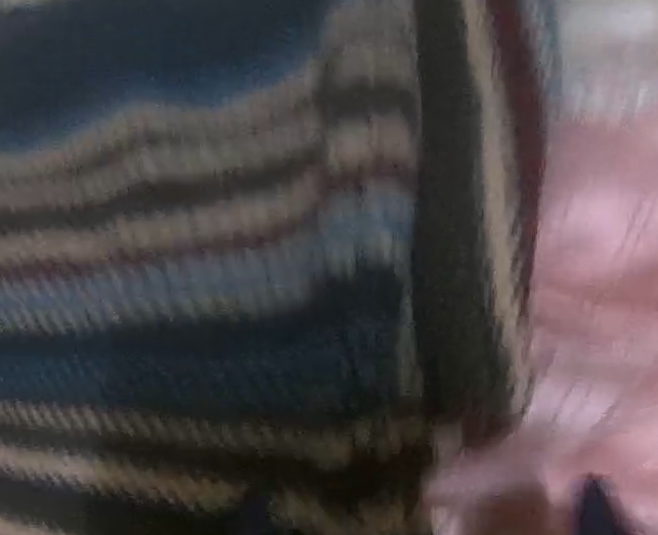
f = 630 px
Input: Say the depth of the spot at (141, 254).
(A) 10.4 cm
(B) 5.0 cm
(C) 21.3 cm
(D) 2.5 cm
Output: C
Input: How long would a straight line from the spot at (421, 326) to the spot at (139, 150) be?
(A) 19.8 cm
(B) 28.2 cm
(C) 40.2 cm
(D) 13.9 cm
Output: D
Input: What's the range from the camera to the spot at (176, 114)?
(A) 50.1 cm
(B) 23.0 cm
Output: B
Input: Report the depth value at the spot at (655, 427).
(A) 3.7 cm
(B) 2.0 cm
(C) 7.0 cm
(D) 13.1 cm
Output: D
